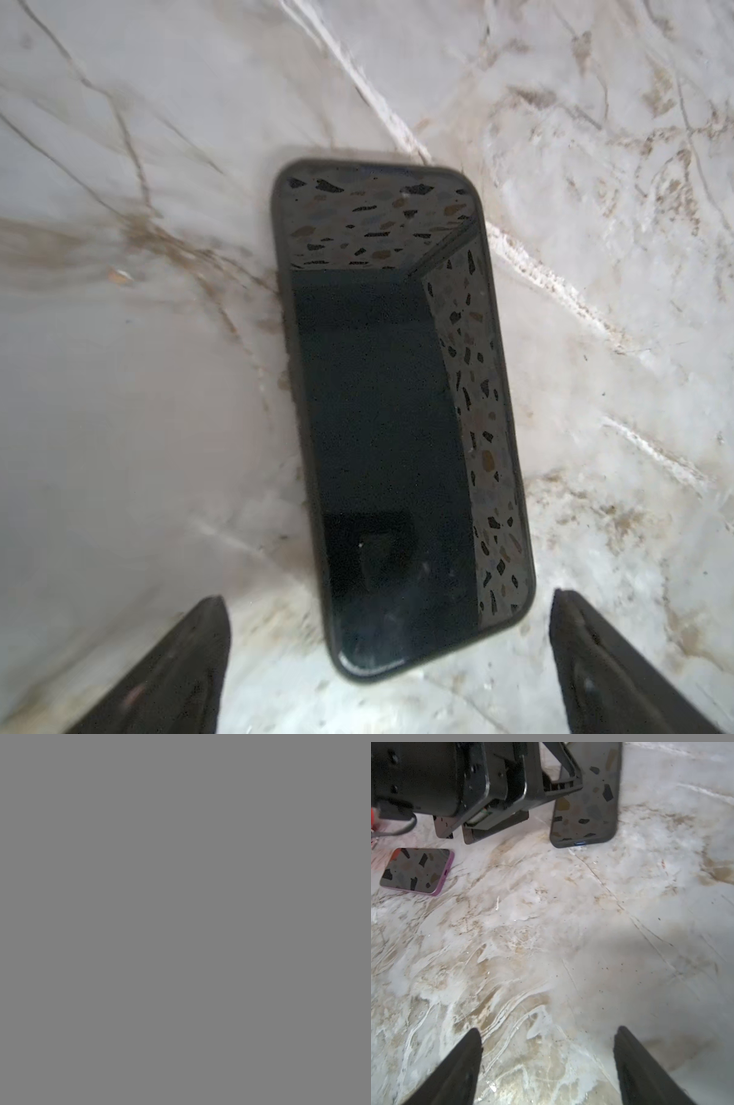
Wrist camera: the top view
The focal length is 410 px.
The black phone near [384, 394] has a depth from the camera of 5.4 inches.
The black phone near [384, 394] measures 3.0 inches across.
